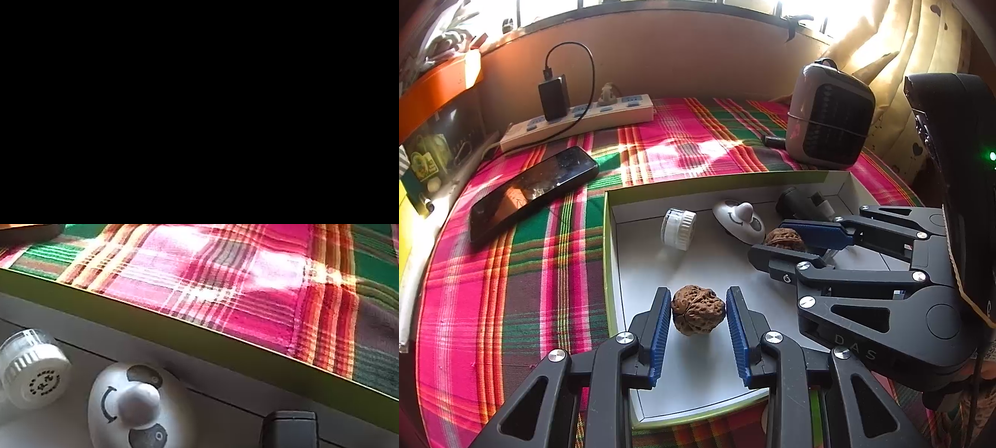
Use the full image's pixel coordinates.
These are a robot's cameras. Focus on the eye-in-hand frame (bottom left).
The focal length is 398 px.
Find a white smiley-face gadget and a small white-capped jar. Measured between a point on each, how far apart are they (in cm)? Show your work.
White smiley-face gadget: at (141, 419), depth ≈ 12.7 cm
Small white-capped jar: at (31, 368), depth ≈ 13.7 cm
Difference across the image ≈ 4.3 cm
Depth difference = 13.7 - 12.7 = 1.0 cm
Distance = sqrt(difference across the image^2 + depth difference^2) = sqrt(4.3^2 + 1.0^2) = 4.4 cm
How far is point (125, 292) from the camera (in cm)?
20.0
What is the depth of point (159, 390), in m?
0.136
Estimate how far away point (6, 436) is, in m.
0.148
